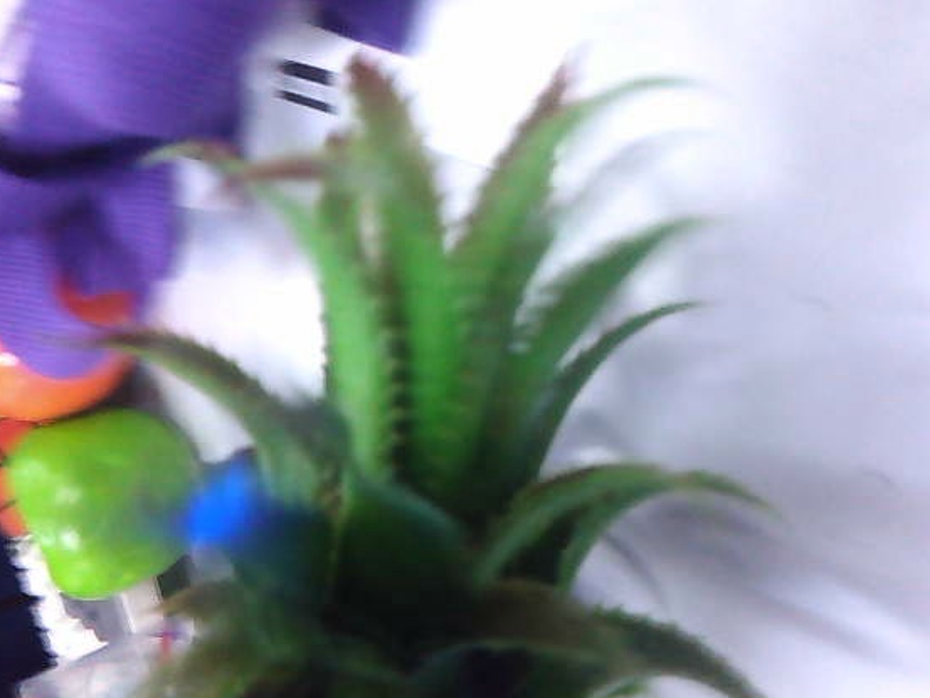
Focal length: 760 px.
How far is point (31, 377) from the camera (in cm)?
29.8
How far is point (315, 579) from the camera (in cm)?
8.6
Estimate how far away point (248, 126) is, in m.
0.203
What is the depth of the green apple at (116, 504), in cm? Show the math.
Physical size ≈ 7.5 cm
Endpoints: (77, 418), (150, 577)
Size in the image = √((150 − 77)² + (577 − 418)²) = 175 px
Distance from the camera = focal length × physical size / size in the image = 760 × 7.5 / 175 = 32.6 cm
